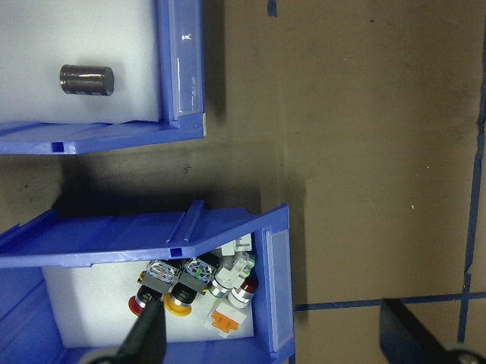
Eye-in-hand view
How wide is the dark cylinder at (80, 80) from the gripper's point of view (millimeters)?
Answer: 28 mm
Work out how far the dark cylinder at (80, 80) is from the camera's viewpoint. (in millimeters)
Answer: 357 mm
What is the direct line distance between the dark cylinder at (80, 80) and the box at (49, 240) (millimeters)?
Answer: 169 mm
